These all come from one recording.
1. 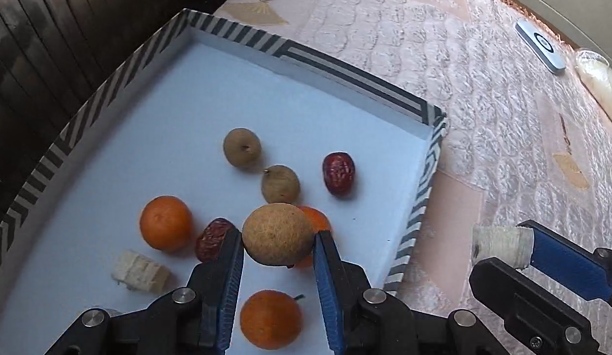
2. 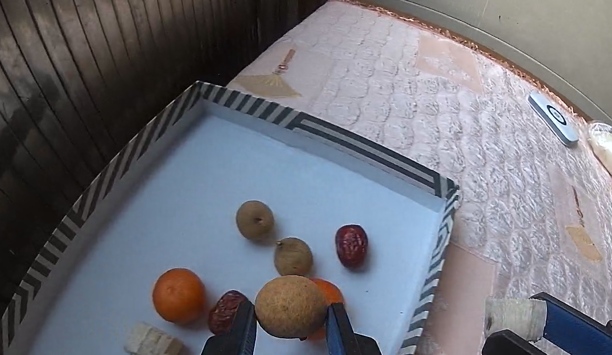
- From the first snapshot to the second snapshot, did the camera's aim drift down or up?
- Up.
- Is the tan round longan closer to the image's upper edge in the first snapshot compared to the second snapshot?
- Yes.
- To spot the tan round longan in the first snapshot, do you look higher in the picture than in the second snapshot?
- Yes.
